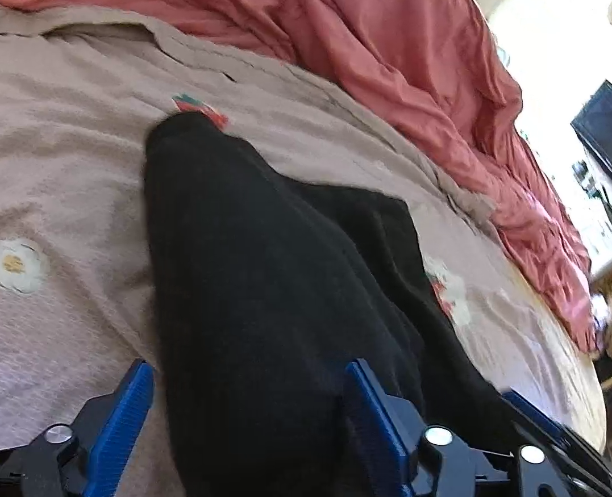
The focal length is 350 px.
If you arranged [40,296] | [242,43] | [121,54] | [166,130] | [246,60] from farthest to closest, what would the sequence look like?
1. [242,43]
2. [246,60]
3. [121,54]
4. [166,130]
5. [40,296]

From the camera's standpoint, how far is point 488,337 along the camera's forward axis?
361mm

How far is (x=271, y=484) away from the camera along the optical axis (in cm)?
9.3

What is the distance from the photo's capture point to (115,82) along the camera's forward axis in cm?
25.8

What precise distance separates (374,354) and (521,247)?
734 millimetres

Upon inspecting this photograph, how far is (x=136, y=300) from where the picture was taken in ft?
0.533

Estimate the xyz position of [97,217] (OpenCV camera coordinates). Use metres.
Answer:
(-0.120, -0.021, 0.179)

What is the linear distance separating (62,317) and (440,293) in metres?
0.329

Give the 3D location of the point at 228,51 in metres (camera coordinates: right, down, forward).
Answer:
(-0.088, -0.258, 0.396)

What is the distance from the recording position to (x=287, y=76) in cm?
43.1

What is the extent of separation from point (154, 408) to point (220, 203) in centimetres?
9.9

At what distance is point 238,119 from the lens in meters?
0.328

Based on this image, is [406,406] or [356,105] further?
[356,105]

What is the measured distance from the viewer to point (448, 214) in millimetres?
532

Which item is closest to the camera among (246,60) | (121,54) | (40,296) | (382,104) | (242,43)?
(40,296)

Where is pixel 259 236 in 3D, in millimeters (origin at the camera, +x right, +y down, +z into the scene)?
(-20, -5, 148)

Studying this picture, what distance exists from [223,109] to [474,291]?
344 millimetres

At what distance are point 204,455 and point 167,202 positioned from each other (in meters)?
0.117

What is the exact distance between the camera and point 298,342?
0.398 ft

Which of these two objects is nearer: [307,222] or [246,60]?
[307,222]

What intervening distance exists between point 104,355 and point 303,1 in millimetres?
517

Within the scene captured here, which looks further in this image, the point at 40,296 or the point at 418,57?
the point at 418,57

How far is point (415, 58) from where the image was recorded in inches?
21.93
